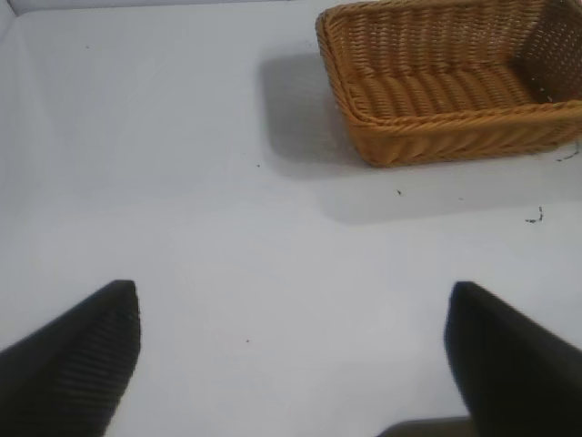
The camera sees point (344, 391) at a depth of 317 mm.
Seen from the camera, point (72, 118) lies at a depth of 479 mm.
Between point (145, 336) and point (526, 89), the distance is 436 mm.
From the camera's viewpoint, the farther of point (55, 97) and point (365, 118) is point (55, 97).
Point (145, 336) is at a depth of 337 mm.
